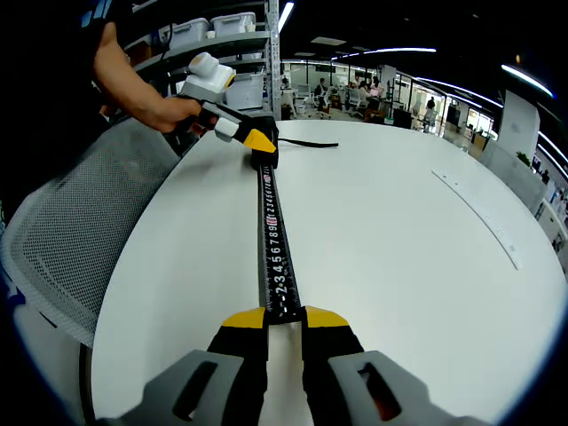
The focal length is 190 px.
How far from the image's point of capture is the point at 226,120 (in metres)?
0.246

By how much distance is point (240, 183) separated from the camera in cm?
27.8

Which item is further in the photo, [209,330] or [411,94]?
[411,94]

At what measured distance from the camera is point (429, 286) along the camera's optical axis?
0.446ft

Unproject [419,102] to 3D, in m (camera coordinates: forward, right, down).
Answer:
(3.757, 3.952, -3.505)

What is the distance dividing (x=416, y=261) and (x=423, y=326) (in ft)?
0.238

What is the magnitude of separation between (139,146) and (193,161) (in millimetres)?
133

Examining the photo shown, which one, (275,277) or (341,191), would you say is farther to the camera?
(341,191)

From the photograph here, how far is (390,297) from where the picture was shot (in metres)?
0.135

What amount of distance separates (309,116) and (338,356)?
177.60 inches

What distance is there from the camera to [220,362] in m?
0.051

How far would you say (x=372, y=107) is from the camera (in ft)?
12.845

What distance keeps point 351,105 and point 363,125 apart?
4.757 meters

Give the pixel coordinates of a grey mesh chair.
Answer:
[81, 231]

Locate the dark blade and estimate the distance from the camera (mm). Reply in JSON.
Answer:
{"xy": [273, 253], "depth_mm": 161}

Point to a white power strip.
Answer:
(485, 217)

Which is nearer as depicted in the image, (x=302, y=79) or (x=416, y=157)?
(x=416, y=157)

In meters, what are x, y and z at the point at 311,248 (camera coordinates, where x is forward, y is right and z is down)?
(0.180, 0.024, 0.029)

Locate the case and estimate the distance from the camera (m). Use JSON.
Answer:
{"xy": [267, 159], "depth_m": 0.296}

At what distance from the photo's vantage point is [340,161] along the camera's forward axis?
33.5 cm

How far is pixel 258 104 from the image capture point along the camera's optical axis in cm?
111.6
